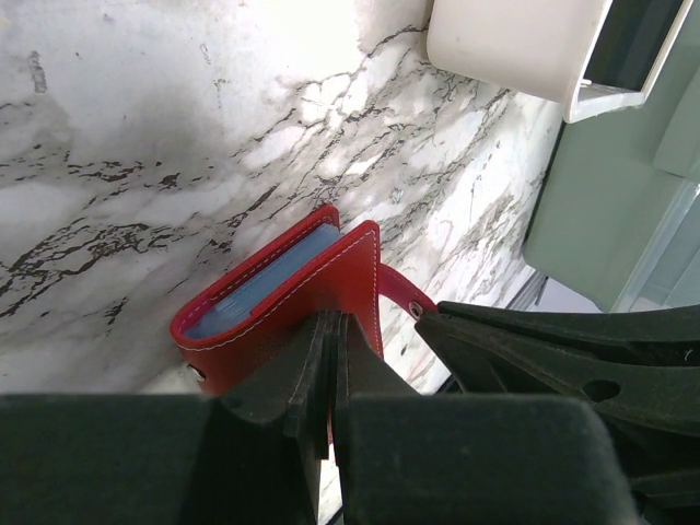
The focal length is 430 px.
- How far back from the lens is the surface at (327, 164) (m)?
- about 0.152 m
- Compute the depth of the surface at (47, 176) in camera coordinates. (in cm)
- about 8.4 cm
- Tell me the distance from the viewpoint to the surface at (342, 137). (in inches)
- about 6.0 in
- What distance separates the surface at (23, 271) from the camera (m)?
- about 0.088 m
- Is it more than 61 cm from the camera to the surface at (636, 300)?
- no
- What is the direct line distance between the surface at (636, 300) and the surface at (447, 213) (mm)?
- about 293 mm
